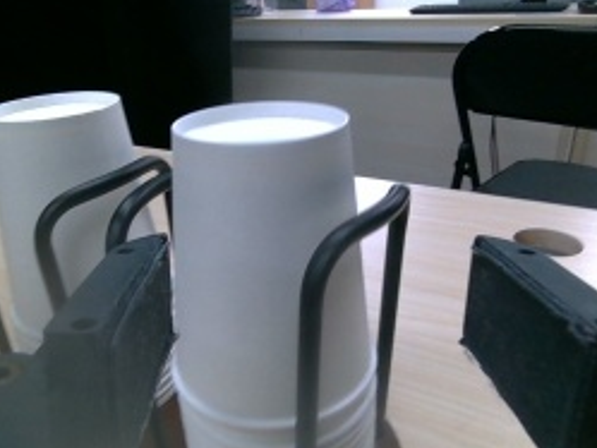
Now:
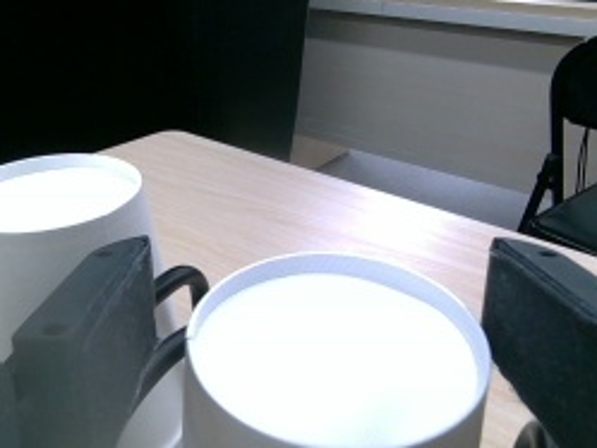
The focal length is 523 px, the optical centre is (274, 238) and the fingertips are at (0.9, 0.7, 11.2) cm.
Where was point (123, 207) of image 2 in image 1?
[108, 108]
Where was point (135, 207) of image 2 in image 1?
[116, 111]
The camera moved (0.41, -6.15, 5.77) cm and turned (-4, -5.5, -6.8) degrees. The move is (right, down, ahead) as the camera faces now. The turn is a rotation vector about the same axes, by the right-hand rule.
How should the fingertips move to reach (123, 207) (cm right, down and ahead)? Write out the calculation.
In image 1: (108, 108)
Lens distortion: small
Without the rotation = (108, 108) rotated by (4, 5.5, 6.8) degrees = (177, 56)
Disparity in y = 56 − 207 = -151 px
Pixels from centre = 56 − 238 = -182 px
Depth = (focal length × move down − pixels from centre × move ahead) / disparity = (523 × (-6.15) − (-182) × 5.77) / (-151) = (-3216.45 − (-1050.14)) / (-151) = -2166.31 / (-151) = 14.3 cm
Right of the camera = (x − centre x) × depth / focal length = (123 − 274) × 14.3 / 523 = -4.1 cm
Down from the camera = (y − centre y) × depth / focal length = (207 − 238) × 14.3 / 523 = -0.8 cm
From the fingertips = (right, down, depth) − fingertips = (-4.1, -0.8, 14.3) − (0.9, 0.7, 11.2) = (-5.0, -1.5, 3.1) cm
Is that point where the fingertips would close? no
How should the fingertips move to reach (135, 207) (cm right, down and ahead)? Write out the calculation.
In image 1: (116, 111)
Lens distortion: small
Without the rotation = (116, 111) rotated by (4, 5.5, 6.8) degrees = (185, 60)
Disparity in y = 60 − 207 = -147 px
Pixels from centre = 60 − 238 = -178 px
Depth = (focal length × move down − pixels from centre × move ahead) / disparity = (523 × (-6.15) − (-178) × 5.77) / (-147) = (-3216.45 − (-1027.06)) / (-147) = -2189.39 / (-147) = 14.9 cm
Right of the camera = (x − centre x) × depth / focal length = (135 − 274) × 14.9 / 523 = -4.0 cm
Down from the camera = (y − centre y) × depth / focal length = (207 − 238) × 14.9 / 523 = -0.9 cm
From the fingertips = (right, down, depth) − fingertips = (-4.0, -0.9, 14.9) − (0.9, 0.7, 11.2) = (-4.9, -1.6, 3.7) cm
Is that point where the fingertips would close? no
